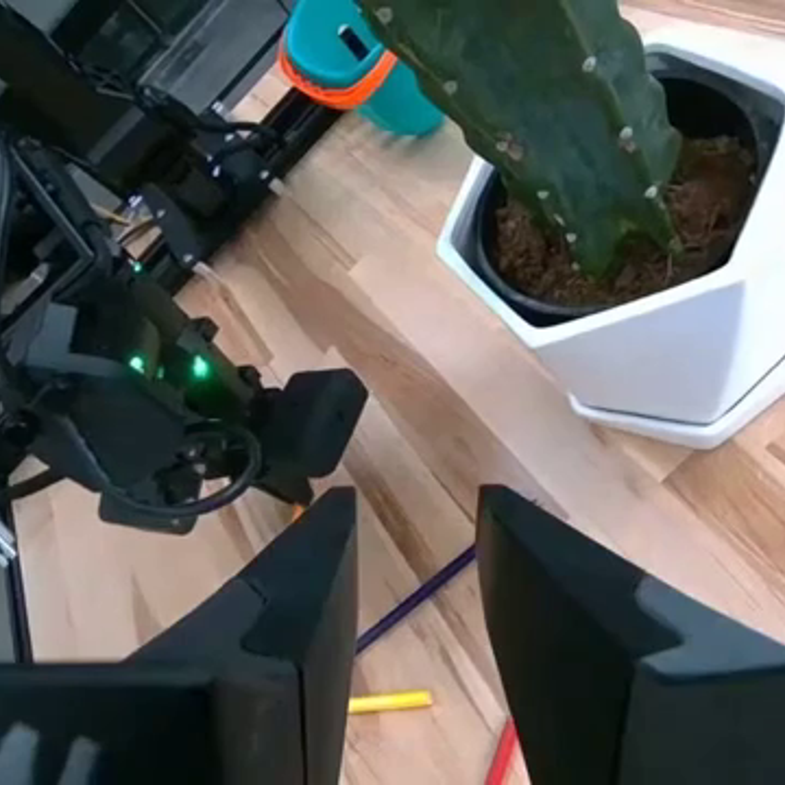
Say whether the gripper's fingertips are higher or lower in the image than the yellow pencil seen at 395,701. higher
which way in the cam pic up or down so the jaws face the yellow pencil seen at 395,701 down
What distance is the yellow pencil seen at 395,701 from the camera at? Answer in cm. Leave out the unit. 37.6
